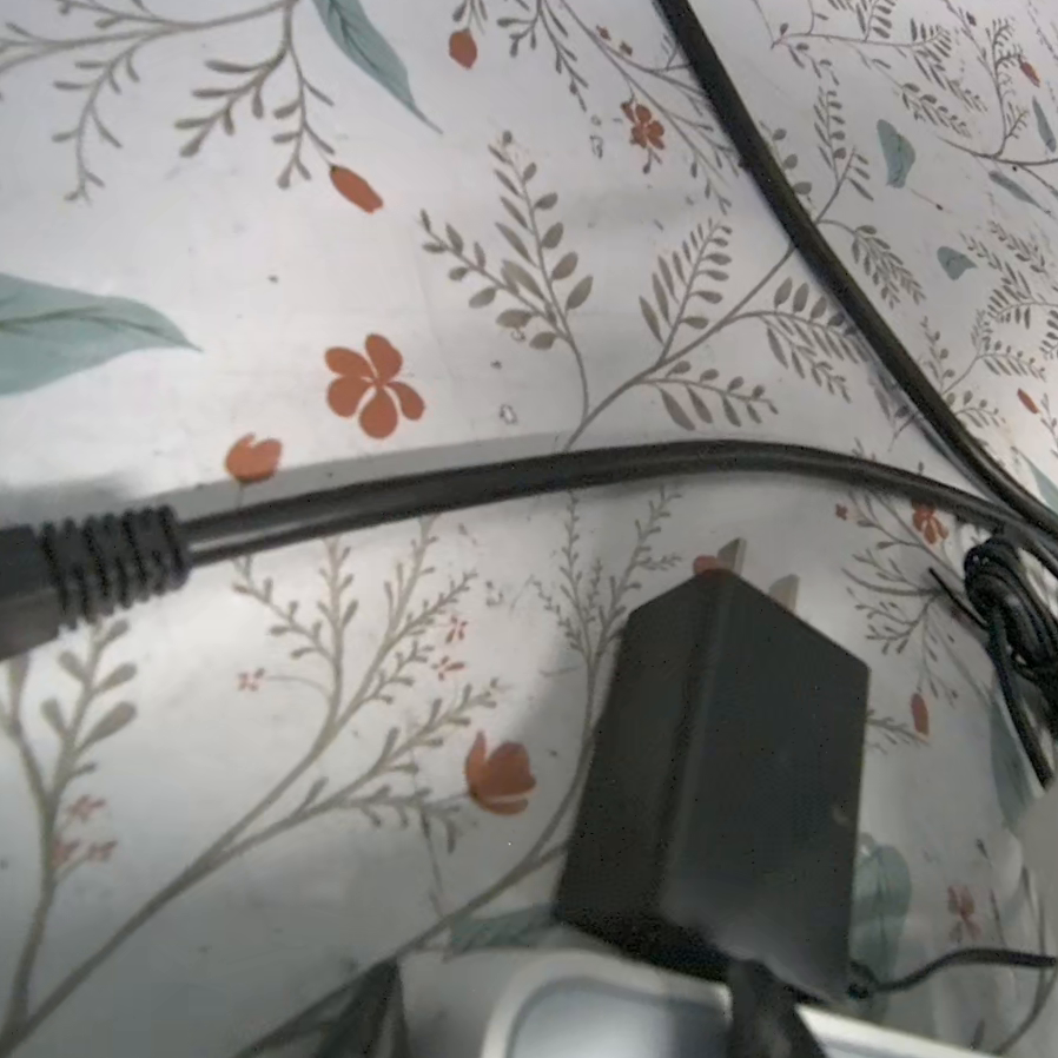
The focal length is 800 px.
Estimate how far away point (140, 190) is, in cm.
11.8
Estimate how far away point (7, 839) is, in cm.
8.5
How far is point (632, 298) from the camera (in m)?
0.168
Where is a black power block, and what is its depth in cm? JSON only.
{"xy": [711, 855], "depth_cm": 10.1}
